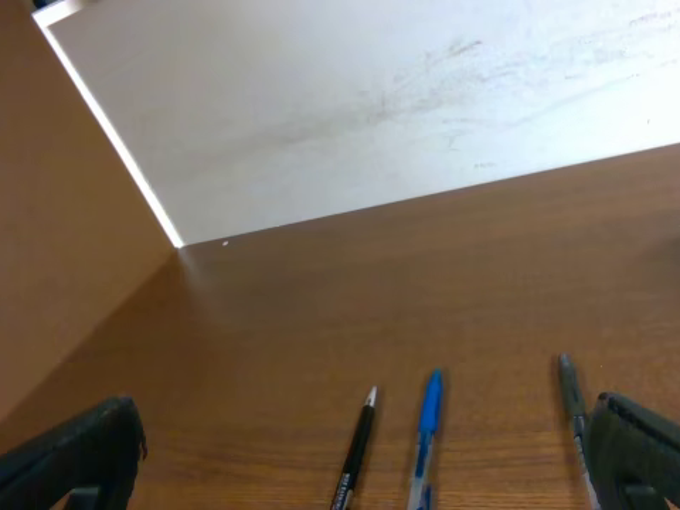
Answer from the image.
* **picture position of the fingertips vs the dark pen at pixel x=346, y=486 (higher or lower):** higher
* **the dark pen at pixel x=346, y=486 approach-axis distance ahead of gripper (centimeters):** 11.8
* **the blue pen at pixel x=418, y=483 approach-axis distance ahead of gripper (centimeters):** 11.0
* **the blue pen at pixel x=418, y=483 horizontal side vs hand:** right
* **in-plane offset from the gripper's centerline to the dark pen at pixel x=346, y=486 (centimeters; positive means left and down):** (+1.5, +17.7)
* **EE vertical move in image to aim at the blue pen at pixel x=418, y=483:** down
